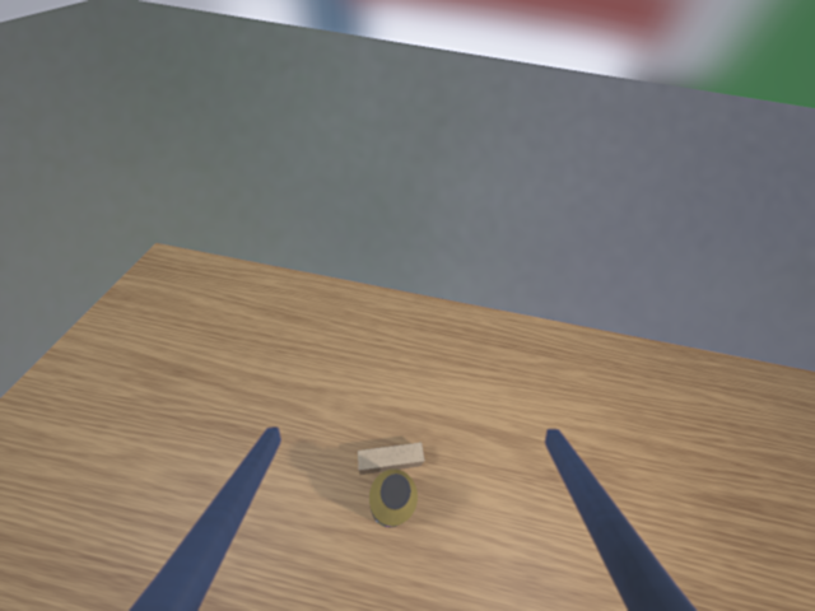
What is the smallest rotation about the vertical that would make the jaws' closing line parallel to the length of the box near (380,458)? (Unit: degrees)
9
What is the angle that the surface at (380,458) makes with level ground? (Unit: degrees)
1
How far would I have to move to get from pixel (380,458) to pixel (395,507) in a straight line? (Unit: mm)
129
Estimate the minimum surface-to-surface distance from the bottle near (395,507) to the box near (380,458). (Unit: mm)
14
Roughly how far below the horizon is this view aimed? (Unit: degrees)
53
